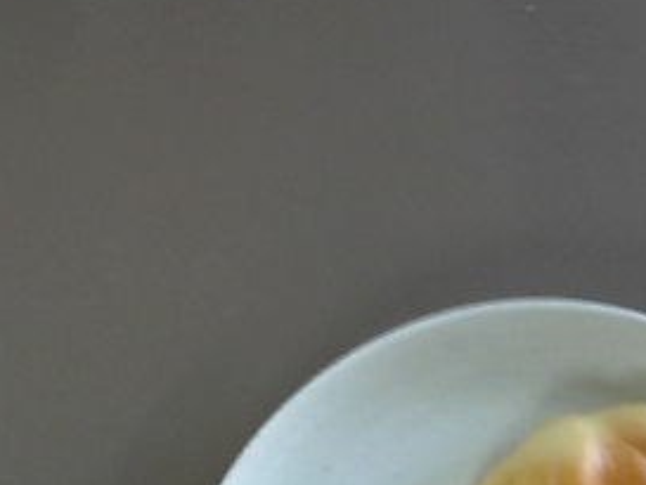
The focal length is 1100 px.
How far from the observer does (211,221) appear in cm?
34.2

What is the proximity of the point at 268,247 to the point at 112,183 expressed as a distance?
52 millimetres

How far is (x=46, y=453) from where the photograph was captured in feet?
1.093

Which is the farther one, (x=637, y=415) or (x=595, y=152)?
(x=595, y=152)

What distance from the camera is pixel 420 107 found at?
349 millimetres

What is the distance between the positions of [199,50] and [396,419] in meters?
0.130

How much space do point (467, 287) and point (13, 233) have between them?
14.2 cm

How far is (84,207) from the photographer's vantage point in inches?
13.42

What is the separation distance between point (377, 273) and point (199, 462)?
0.080 meters

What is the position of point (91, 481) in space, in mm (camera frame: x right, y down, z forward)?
(-71, 74, 333)

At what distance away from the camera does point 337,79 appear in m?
0.349

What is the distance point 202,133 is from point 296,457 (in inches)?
4.12

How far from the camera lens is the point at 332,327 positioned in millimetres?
339

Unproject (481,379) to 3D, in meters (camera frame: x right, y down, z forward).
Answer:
(0.047, 0.041, 0.326)

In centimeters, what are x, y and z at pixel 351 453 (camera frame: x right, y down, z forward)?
(0.8, 6.3, 32.4)

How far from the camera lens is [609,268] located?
1.134 feet

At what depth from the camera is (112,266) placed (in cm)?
33.9

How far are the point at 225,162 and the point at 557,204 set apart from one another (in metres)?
0.104

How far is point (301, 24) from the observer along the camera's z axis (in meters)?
0.350

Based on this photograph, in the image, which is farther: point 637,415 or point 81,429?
point 81,429
